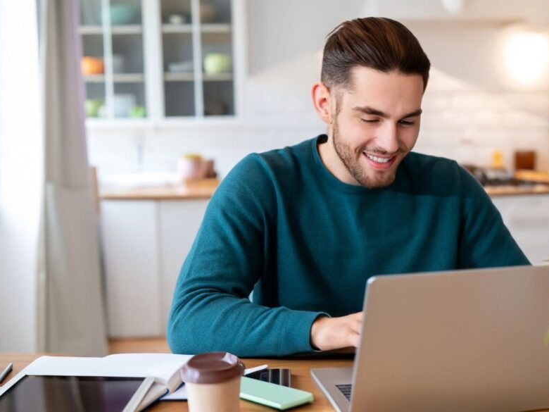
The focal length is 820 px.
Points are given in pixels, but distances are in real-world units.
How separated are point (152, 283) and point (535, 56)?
2482mm

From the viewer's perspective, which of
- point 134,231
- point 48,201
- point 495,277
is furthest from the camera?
point 134,231

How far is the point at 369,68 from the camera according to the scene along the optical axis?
1.62 meters

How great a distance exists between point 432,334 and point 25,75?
2.86 meters

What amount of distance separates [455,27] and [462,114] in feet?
1.59

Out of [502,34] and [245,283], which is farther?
[502,34]

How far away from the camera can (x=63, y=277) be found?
11.5 feet

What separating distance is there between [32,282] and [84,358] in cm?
227

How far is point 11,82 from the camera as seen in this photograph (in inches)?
138

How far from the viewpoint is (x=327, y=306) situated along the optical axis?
5.69 feet

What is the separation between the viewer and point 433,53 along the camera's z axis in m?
4.57

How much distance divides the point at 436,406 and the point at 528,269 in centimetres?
24

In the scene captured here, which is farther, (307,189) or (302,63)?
(302,63)

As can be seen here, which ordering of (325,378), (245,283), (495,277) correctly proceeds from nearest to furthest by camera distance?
(495,277)
(325,378)
(245,283)

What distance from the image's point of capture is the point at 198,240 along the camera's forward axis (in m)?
1.65

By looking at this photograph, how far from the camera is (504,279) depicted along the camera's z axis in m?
1.03

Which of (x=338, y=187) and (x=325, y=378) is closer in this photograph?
(x=325, y=378)

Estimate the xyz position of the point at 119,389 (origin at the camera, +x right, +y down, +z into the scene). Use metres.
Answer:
(-0.24, 0.28, 1.25)

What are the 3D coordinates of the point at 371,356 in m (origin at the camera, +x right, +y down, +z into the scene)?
(0.13, 0.19, 1.05)

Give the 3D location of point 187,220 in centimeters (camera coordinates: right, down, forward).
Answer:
(-43, 7, 407)

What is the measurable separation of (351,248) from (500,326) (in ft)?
2.28

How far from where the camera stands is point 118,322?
4.15 m

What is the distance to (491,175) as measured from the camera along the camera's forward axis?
4.43 meters
